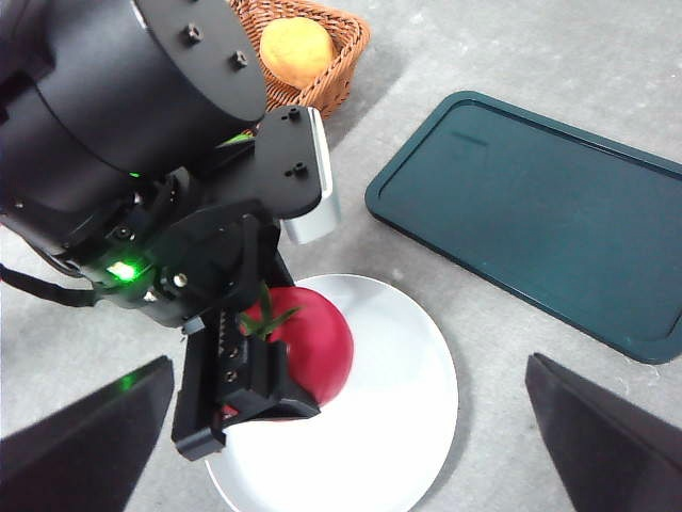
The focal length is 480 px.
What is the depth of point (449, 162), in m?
0.434
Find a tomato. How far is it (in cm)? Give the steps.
Location: (314, 341)
Edges: (281, 287), (342, 387)
Size in the image = √((342 − 281)² + (387 − 287)²) = 117 px
Real size ≈ 6.0 cm
Distance from the camera = focal length × real size ÷ size in the image = 480 × 6.0 ÷ 117 = 24.6 cm
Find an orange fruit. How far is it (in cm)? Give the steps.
Location: (296, 50)
Edges: (271, 73), (320, 24)
Size in the image = √((320 − 271)² + (73 − 24)²) = 69 px
Real size ≈ 6.7 cm
Distance from the camera = focal length × real size ÷ size in the image = 480 × 6.7 ÷ 69 = 46.6 cm
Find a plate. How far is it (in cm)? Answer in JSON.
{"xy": [405, 428], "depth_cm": 32.5}
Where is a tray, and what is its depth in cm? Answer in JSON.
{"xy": [533, 213], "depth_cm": 38.9}
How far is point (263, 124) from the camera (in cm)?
21.3
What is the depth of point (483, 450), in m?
0.315
